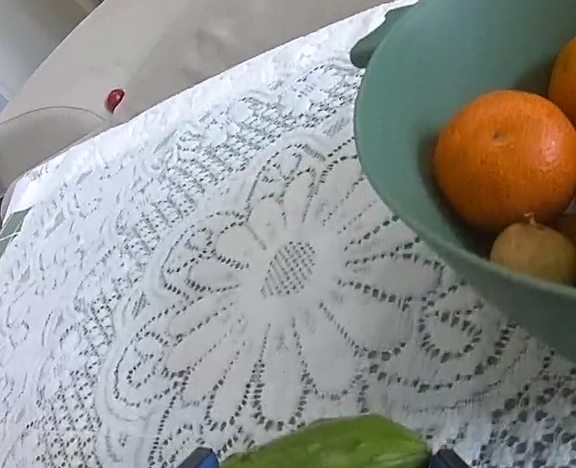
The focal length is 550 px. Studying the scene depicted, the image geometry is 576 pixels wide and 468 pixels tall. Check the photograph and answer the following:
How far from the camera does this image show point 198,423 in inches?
9.25

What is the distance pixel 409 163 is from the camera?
0.169 metres

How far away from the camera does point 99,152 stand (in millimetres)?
606

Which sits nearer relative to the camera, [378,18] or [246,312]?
[246,312]

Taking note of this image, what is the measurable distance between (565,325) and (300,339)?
0.480 ft

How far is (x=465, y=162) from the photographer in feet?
0.530

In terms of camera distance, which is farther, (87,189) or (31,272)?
(87,189)

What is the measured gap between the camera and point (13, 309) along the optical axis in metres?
0.461

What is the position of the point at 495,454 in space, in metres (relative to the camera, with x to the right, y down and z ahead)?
(0.063, 0.066, 0.153)

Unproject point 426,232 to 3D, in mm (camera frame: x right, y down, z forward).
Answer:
(28, -1, 112)

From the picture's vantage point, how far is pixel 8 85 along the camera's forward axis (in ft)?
7.605

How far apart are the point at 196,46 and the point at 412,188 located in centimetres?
57.9

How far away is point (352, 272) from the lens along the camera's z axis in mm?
243

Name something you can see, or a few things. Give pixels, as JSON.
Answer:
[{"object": "white lace tablecloth", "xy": [275, 288]}]

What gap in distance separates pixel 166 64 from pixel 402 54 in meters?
0.582

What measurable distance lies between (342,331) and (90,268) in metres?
0.255

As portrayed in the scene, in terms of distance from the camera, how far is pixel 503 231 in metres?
0.161
